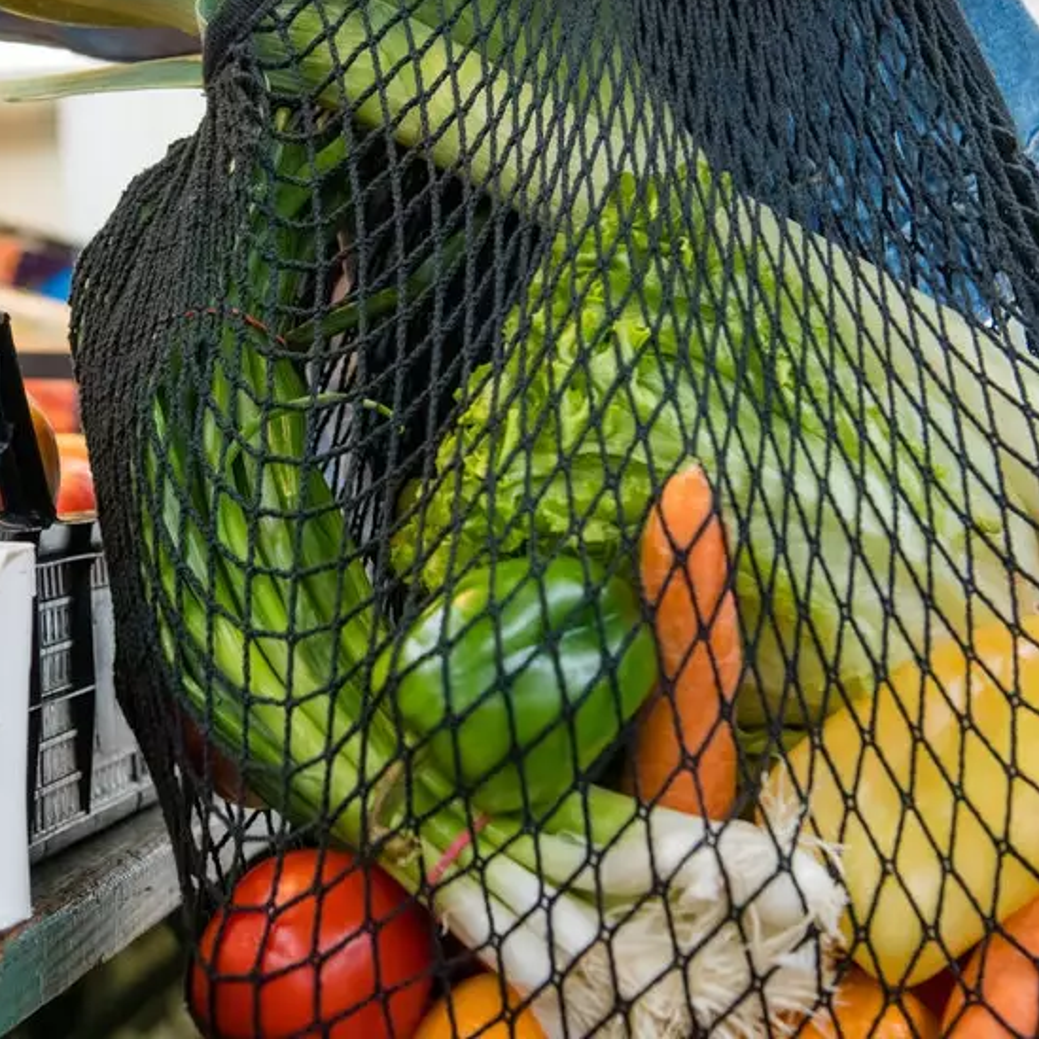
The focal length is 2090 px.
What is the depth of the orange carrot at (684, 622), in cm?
78.7
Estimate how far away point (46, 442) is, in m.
1.16
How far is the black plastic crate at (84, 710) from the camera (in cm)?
104.7
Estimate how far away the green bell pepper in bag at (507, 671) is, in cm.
77.5
